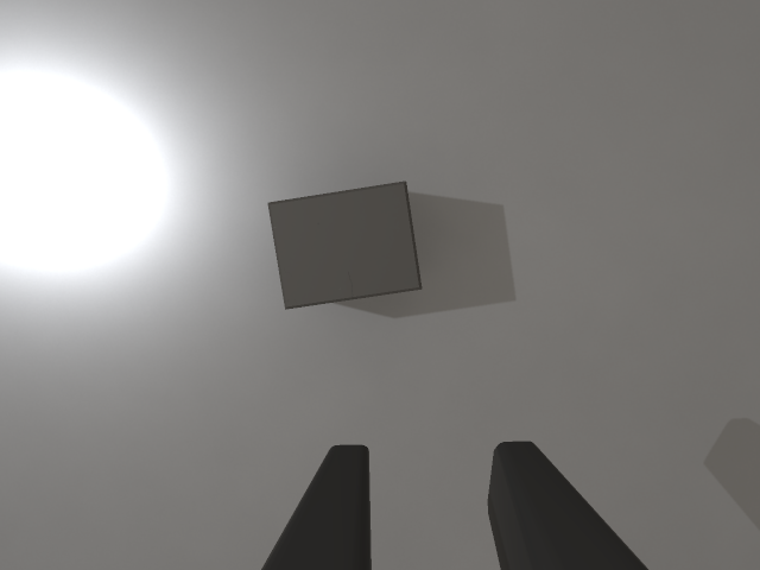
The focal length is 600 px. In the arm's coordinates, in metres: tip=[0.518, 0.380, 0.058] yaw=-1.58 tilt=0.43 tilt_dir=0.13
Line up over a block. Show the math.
Block: at (344, 245)
Where the gripper would land: (414, 344)
Offset right in the image ~ -0.019 m
Offset up in the image ~ 0.036 m
Image right, in the arm's axes = (cos(yaw), sin(yaw)) = (cos(-1.58), sin(-1.58)) = (-0.009, -1.000)
Image up, in the arm's axes = (-sin(yaw), cos(yaw)) = (1.000, -0.009)
Move = offset right * image right + offset up * image up = -0.019 * (-0.009, -1.000) + 0.036 * (1.000, -0.009) = (0.036, 0.019) m
New position = tip + move = (0.518, 0.380) + (0.036, 0.019) = (0.554, 0.399) m
Distance to move = sqrt(0.036**2 + 0.019**2) = 0.041 m
Lined up already (within 0.02 m)? 0.041 >= 0.02, so no
